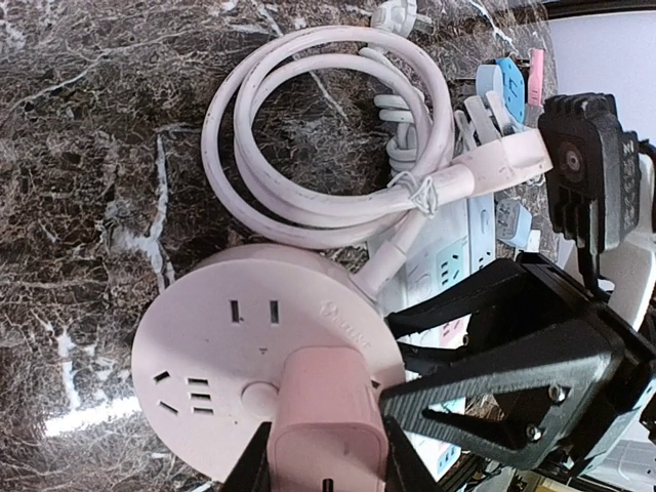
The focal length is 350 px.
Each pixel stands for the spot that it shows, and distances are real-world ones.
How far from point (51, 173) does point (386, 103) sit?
0.175 m

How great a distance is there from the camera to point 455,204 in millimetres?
222

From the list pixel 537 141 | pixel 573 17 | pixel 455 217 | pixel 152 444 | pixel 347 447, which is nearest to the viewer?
pixel 347 447

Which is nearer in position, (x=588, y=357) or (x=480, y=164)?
(x=588, y=357)

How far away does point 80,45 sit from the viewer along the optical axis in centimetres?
10.4

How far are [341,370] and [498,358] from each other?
0.053 metres

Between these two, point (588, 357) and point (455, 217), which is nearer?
point (588, 357)

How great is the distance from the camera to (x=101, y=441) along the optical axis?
130mm

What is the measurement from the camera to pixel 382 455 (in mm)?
70

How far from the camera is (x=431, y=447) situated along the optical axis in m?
0.264

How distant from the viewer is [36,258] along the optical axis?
0.356 feet

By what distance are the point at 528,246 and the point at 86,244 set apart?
422mm

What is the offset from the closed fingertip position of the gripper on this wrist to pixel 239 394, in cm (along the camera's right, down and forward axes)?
(-3.0, -0.4, 1.9)

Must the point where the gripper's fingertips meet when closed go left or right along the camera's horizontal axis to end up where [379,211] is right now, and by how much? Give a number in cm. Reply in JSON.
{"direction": "right", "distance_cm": 1.8}

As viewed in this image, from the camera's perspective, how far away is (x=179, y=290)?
0.107 metres

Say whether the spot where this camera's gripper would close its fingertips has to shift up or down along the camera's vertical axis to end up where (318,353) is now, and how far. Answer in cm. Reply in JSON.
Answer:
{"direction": "up", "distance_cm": 2.1}

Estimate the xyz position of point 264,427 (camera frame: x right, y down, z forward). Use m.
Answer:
(-0.014, 0.048, 0.084)

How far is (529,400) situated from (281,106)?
17.4 centimetres

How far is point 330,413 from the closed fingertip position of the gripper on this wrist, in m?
0.027

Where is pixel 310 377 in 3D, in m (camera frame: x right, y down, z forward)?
(-0.002, 0.035, 0.089)

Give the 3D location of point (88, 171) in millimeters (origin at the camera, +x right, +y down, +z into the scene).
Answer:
(-92, -30, 118)

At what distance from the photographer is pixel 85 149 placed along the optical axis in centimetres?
11.6

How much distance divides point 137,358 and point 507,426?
0.479ft

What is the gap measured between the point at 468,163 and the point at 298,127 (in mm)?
94

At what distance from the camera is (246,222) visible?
0.126 m

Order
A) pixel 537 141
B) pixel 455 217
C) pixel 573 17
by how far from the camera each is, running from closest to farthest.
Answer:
1. pixel 537 141
2. pixel 455 217
3. pixel 573 17
